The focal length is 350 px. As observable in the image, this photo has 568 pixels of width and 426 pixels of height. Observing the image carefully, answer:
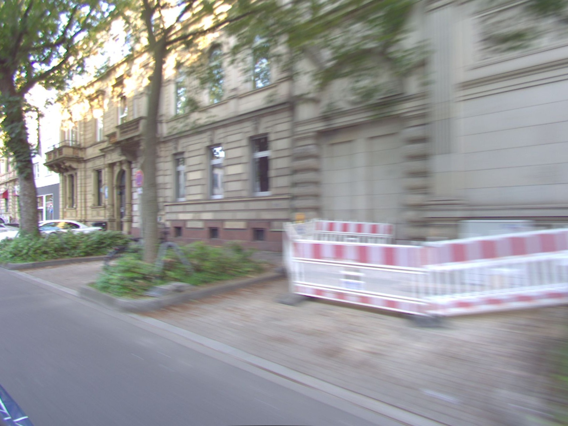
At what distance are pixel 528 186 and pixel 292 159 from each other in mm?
6412

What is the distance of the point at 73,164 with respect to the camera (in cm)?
2259

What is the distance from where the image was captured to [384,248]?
5.07 m

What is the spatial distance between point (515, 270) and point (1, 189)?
45.1 metres

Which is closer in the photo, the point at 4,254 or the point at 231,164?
the point at 4,254

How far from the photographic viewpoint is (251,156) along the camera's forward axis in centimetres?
1299

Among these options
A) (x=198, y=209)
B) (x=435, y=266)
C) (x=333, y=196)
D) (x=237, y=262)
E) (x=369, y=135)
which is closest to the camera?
(x=435, y=266)

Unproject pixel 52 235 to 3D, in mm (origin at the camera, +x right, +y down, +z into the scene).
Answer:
(-8541, 811, 12792)

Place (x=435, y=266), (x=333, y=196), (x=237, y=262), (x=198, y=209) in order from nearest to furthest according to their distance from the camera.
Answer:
(x=435, y=266)
(x=237, y=262)
(x=333, y=196)
(x=198, y=209)

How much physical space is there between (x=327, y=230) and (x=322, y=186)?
1.58 meters

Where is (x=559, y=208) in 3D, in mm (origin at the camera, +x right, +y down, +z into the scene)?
(5405, -96, 7137)

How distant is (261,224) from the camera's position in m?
12.4

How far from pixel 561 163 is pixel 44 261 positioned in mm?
13224

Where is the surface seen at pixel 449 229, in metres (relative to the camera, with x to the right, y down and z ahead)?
(3.80, 0.36, 8.27)

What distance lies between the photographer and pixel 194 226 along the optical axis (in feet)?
48.7

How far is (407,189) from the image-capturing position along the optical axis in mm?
9282

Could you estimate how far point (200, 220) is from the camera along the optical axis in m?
14.7

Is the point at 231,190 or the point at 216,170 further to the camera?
the point at 216,170

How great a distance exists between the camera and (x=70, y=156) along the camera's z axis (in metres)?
22.4

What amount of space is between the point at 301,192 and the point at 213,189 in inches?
202

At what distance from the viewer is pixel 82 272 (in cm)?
930

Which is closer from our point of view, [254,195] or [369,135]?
[369,135]

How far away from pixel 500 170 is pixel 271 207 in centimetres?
676
